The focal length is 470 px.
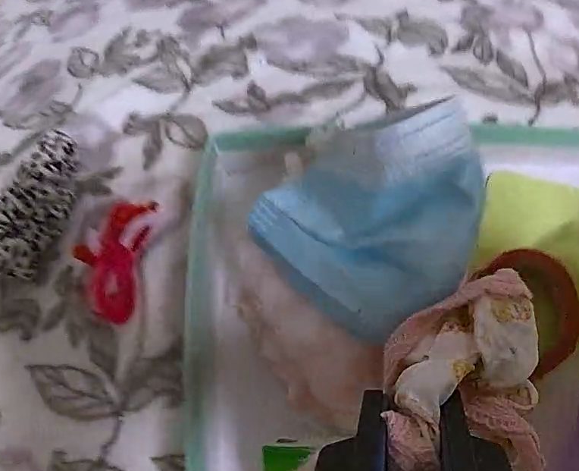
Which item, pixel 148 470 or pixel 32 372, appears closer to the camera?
pixel 148 470

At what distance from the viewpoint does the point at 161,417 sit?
0.629ft

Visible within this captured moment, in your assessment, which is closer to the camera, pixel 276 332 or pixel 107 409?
pixel 276 332

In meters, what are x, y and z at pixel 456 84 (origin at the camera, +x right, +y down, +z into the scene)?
(0.100, -0.097, 0.268)

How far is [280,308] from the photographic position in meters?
0.167

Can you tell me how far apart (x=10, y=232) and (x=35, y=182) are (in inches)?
1.50

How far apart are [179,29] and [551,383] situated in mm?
331

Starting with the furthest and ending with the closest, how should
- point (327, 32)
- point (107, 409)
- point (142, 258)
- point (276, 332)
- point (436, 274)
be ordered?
point (327, 32) → point (142, 258) → point (107, 409) → point (276, 332) → point (436, 274)

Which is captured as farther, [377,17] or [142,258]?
[377,17]

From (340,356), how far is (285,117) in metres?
0.157

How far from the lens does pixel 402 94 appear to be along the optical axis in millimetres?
265

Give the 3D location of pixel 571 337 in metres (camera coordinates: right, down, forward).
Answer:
(0.113, 0.041, 0.161)

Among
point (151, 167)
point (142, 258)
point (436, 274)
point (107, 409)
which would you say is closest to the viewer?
point (436, 274)

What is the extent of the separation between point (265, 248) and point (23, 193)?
0.468 feet

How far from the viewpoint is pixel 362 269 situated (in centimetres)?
15.5

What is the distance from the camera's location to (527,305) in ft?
0.390

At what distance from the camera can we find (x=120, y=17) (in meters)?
0.343

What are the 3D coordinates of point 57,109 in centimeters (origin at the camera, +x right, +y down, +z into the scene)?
(-17.1, -9.1, 29.7)

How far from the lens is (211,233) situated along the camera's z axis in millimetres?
216

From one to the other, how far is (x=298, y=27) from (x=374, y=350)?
0.225m

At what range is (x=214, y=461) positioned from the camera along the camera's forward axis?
173mm

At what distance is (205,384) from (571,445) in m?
0.150

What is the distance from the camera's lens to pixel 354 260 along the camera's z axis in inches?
6.14
